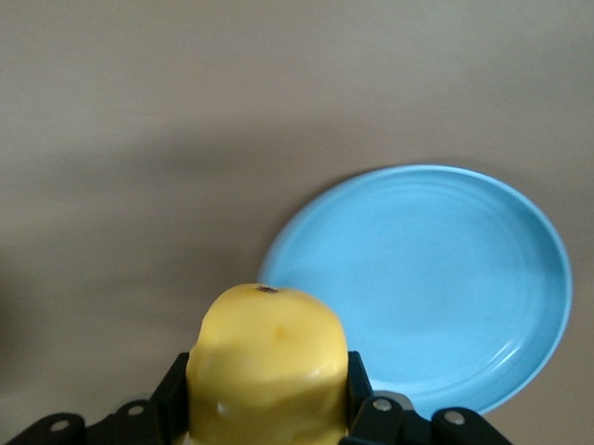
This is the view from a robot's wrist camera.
A straight line from the potato located at (x=267, y=374) to the blue plate located at (x=450, y=288) would be 178mm long.
In camera coordinates, the blue plate located at (x=450, y=288) has a depth of 262mm.
The segment joining point (x=303, y=439) and point (x=432, y=322) has a length of 174mm.
The camera is separated from the potato located at (x=267, y=374) by 126mm.
